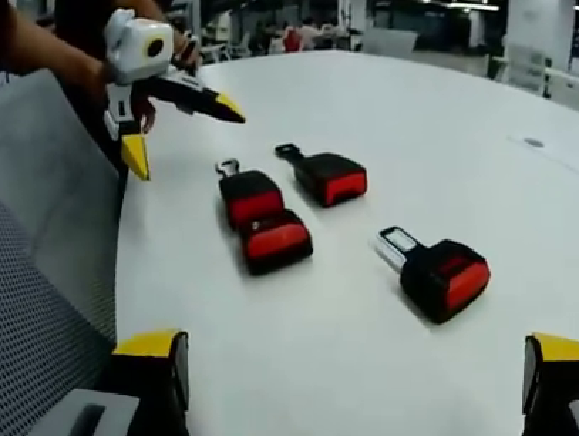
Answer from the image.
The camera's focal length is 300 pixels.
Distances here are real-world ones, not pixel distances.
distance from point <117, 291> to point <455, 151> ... 435 millimeters.
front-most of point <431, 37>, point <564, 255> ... Point <564, 255>.
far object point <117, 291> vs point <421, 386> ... Point <117, 291>.
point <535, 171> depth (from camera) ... 307 millimeters.
